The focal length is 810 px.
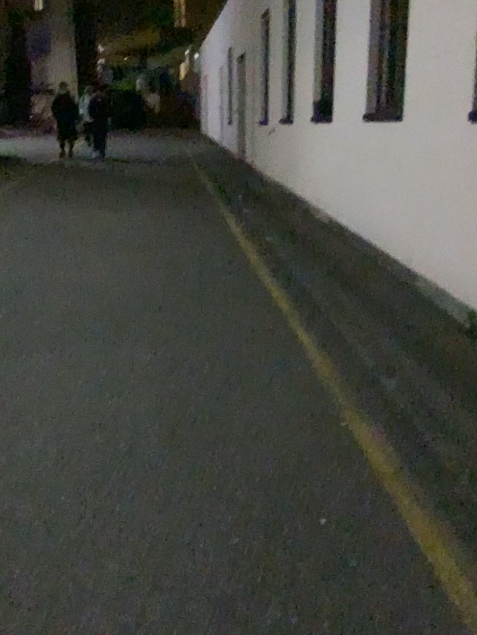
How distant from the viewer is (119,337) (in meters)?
4.82

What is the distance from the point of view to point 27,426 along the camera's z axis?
3523 millimetres

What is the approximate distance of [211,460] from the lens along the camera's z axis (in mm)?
3254

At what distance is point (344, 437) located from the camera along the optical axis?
354cm

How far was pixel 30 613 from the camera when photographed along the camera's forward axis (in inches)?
87.0

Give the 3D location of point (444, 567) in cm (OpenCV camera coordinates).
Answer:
(65, 79, 253)

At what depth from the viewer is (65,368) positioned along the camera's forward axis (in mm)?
4266

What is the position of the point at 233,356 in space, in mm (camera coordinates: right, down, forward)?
(-27, 223, 4548)

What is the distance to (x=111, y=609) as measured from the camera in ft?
7.36

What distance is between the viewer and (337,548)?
263 centimetres

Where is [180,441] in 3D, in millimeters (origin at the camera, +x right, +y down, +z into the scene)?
(-249, 529, 3428)

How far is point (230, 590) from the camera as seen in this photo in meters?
2.36
